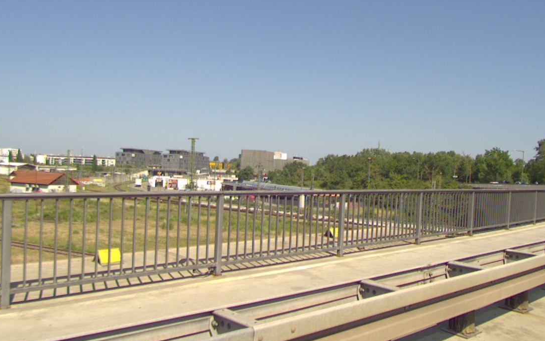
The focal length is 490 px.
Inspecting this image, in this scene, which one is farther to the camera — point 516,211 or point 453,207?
point 516,211

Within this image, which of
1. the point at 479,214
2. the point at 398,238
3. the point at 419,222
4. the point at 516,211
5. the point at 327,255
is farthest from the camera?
the point at 516,211

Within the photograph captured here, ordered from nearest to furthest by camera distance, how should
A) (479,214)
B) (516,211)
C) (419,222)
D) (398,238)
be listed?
(419,222), (398,238), (479,214), (516,211)

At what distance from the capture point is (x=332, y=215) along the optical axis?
7.40 metres

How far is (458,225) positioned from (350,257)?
3.87 m

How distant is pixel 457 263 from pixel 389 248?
1229mm

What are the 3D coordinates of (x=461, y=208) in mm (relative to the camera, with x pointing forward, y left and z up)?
(10498, -3974, -769)

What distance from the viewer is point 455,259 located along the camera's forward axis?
780 centimetres

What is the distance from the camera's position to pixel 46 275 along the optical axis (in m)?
40.4

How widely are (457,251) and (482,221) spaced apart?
2958mm

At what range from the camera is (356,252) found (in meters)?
7.92

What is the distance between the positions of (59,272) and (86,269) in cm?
246

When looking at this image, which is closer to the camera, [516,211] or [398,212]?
[398,212]

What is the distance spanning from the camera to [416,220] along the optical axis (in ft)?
29.6

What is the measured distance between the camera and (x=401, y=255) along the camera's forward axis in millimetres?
7855

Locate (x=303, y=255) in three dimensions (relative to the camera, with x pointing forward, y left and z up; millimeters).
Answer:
(7428, -476, -1236)

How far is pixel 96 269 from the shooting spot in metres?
43.8

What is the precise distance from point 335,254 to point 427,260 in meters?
1.40

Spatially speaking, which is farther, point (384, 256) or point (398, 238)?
point (398, 238)

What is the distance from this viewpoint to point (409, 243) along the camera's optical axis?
9.20 meters

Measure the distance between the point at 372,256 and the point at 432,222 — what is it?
2.49 meters

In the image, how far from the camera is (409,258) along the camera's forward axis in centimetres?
764

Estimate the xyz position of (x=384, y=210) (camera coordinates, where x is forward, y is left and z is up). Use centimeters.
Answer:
(835, -189, -65)
